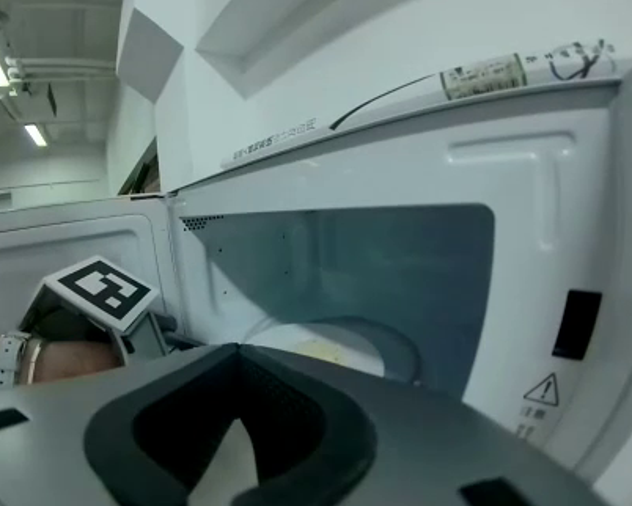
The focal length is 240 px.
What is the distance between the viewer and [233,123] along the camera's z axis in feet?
1.911

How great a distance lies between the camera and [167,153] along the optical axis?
0.655 meters

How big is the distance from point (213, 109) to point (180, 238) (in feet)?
1.597

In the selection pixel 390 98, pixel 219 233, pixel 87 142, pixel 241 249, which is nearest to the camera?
pixel 219 233

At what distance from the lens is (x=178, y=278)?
25.9 centimetres

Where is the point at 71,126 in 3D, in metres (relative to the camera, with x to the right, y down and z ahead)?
(-4.410, -2.387, 2.525)

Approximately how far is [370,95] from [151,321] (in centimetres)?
47.6

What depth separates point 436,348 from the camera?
33.8cm

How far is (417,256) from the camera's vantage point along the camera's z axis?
13.48 inches

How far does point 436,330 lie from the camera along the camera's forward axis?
0.337 m

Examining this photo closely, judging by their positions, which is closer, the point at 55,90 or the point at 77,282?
the point at 77,282

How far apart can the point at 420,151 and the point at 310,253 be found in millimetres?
369

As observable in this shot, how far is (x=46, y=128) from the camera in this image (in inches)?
83.91

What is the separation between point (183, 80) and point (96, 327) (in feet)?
2.237

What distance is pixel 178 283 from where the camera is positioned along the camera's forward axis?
25.9 cm

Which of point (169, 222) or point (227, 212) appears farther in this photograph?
point (169, 222)

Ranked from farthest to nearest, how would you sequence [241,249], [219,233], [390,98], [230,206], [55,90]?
[55,90]
[390,98]
[241,249]
[219,233]
[230,206]

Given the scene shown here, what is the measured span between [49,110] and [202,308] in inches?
179.94

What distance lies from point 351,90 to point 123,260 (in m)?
0.481

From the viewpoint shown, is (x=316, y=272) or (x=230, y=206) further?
(x=316, y=272)

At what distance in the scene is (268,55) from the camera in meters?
0.511

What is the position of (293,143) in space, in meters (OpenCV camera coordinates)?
(-0.010, -0.059, 0.122)

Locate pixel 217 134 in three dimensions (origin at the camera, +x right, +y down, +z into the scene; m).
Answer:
(-0.253, -0.324, 0.554)
